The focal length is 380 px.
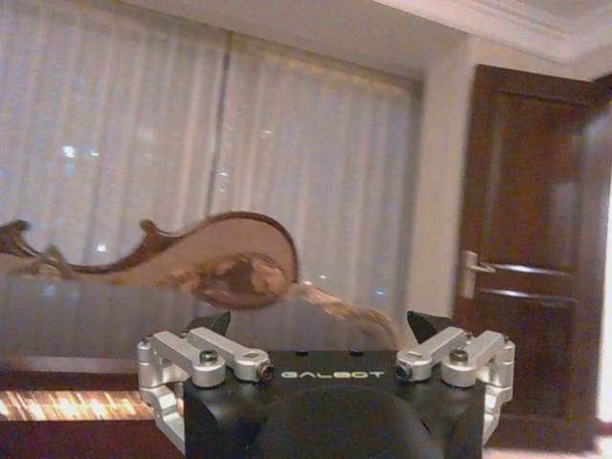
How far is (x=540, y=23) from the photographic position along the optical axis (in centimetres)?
227.2

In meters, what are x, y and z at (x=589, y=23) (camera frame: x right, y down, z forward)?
(1.725, -1.252, 2.237)

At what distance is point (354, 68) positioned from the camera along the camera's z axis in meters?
2.98

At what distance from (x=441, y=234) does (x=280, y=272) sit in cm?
100.5

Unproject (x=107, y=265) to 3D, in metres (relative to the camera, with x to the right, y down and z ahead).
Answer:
(-0.982, 0.170, 1.879)

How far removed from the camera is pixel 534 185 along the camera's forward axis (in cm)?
201.8

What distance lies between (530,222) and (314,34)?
1.75 m

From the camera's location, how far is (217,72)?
103.77 inches

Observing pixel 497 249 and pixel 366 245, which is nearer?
pixel 497 249

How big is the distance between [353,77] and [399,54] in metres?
0.51

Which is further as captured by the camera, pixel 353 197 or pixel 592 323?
pixel 353 197

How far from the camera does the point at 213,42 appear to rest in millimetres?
2639

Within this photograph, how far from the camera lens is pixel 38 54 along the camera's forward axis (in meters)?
2.31

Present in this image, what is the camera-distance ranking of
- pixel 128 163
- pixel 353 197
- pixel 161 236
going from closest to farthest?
1. pixel 161 236
2. pixel 128 163
3. pixel 353 197

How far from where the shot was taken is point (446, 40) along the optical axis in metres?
2.26

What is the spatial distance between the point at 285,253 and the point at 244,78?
143.3cm

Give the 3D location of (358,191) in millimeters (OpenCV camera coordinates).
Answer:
(438, -313, 2933)

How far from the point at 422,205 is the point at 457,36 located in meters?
1.02

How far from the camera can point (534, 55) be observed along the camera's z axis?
7.469ft

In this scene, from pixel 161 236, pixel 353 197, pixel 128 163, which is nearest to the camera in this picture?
pixel 161 236

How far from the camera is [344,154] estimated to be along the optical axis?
2919mm

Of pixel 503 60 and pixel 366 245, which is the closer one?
pixel 503 60

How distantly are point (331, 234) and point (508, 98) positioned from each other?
1.44 m
